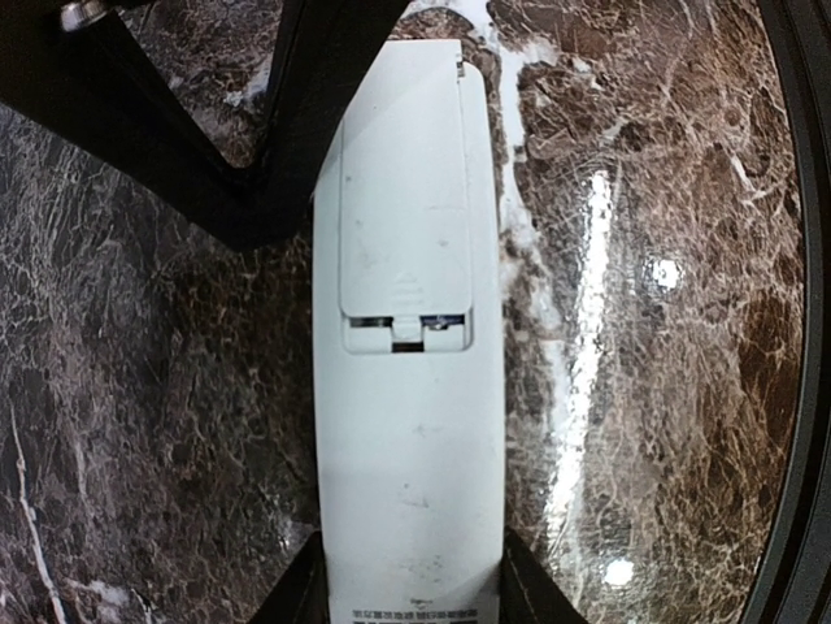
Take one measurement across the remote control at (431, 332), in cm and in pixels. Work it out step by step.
Physical span ≈ 3.4 cm
Endpoints: (313, 332), (501, 332)
Apparent span = 501 - 313 = 188 px
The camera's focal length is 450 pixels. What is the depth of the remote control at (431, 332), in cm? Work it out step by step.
Distance from the camera = focal length * physical span / apparent span = 450 * 3.4 / 188 = 8.1 cm
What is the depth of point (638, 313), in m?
0.099
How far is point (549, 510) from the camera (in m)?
0.096
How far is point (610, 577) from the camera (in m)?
0.092
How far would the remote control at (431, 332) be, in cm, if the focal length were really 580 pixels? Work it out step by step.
Distance from the camera = focal length * physical span / apparent span = 580 * 3.4 / 188 = 10.5 cm
